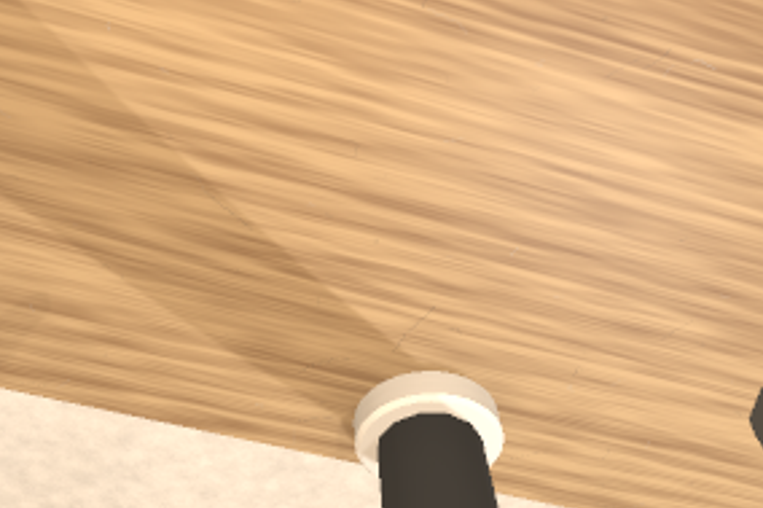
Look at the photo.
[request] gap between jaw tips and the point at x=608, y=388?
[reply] Approximately 415 millimeters.
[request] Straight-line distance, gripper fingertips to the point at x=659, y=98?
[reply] Approximately 308 millimeters.
